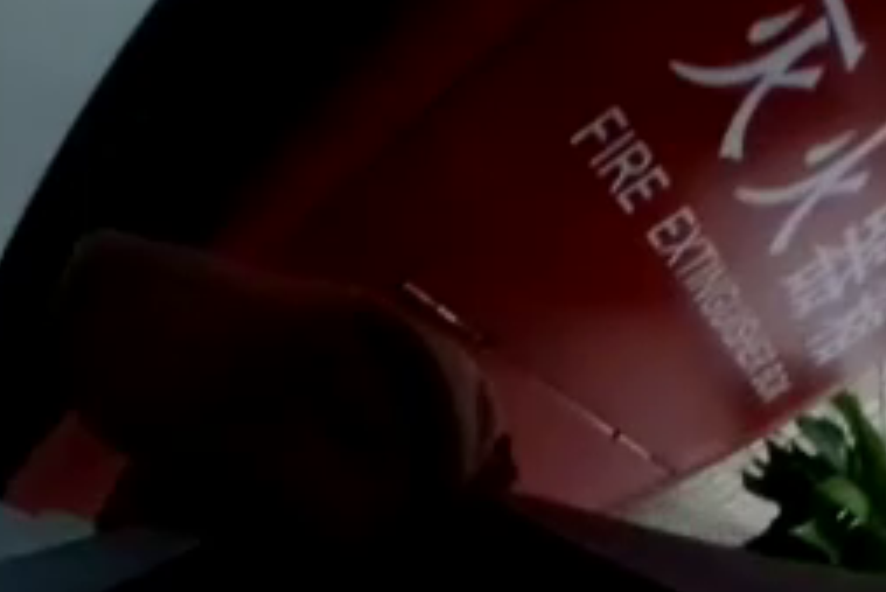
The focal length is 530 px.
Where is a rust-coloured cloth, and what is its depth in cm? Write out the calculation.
Location: (264, 373)
Edges: (252, 534), (306, 280)
Size in the image = √((306 − 252)² + (534 − 280)²) = 260 px
Actual size ≈ 4.7 cm
Depth = focal length × actual size / size in the image = 530 × 4.7 / 260 = 9.6 cm
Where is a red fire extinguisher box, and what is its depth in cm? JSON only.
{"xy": [751, 183], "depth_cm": 16.6}
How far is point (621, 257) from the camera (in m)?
0.18
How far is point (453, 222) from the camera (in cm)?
17.1
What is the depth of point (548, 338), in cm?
21.1
